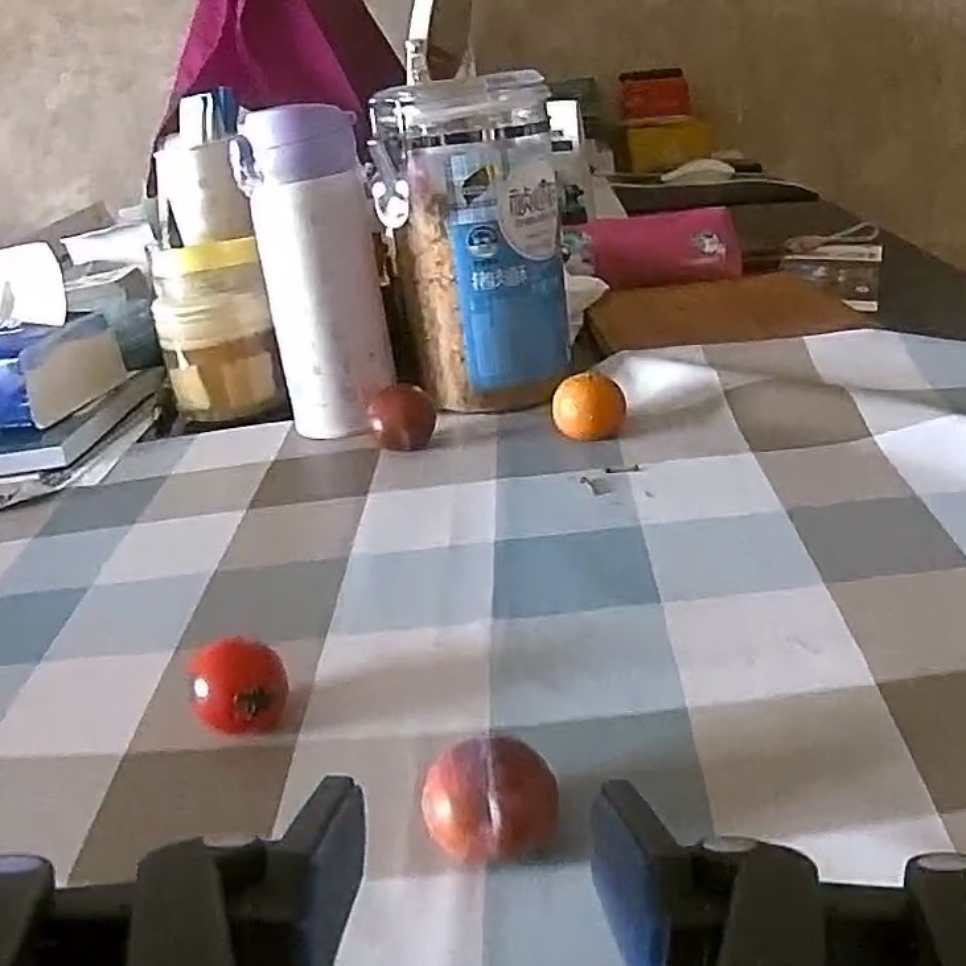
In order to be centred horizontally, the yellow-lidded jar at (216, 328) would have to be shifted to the right.
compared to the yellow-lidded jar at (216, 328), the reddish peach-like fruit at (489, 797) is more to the right in this shot.
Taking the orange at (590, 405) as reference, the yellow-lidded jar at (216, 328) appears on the left side in the photo.
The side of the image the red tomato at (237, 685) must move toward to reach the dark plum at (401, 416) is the right.
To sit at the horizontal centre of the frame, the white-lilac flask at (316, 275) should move right.
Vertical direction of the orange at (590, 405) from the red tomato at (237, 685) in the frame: up
